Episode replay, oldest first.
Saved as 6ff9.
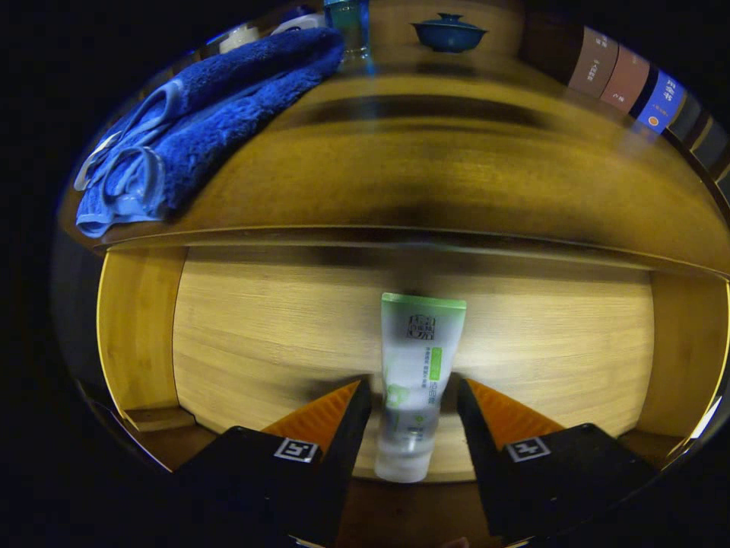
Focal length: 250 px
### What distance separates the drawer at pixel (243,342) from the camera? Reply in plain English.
Somewhere near 18.1 centimetres.

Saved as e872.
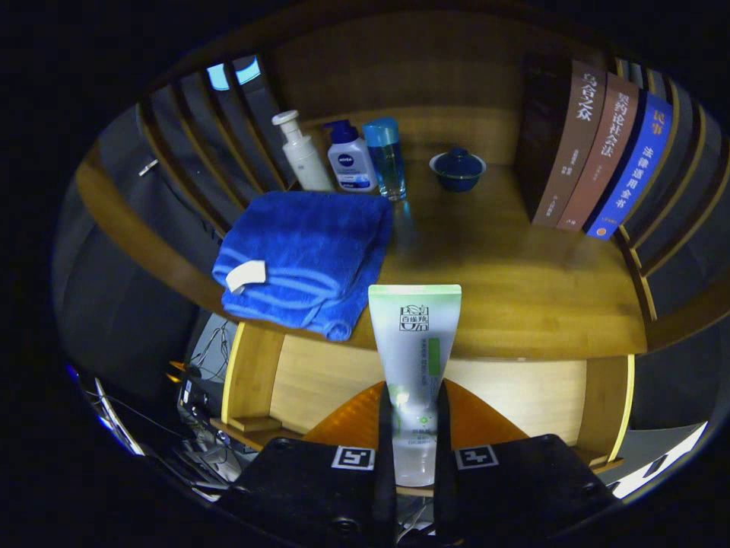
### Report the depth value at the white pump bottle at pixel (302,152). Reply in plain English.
Estimated at 28.7 centimetres.

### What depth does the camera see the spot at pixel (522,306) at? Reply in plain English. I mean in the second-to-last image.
14.4 centimetres from the camera.

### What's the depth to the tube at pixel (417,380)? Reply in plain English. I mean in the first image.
Looks like 12.7 centimetres.

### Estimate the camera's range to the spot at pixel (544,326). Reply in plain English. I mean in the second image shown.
Its depth is about 19.7 centimetres.

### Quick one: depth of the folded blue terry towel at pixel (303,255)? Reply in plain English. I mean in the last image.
About 24.0 centimetres from the camera.

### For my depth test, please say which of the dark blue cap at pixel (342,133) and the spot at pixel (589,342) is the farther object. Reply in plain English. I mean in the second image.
The dark blue cap at pixel (342,133) is further.

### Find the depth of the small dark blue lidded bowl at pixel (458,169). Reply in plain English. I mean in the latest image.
Close to 28.6 centimetres.

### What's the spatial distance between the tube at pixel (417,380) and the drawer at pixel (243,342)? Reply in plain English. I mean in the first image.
About 14.1 centimetres apart.

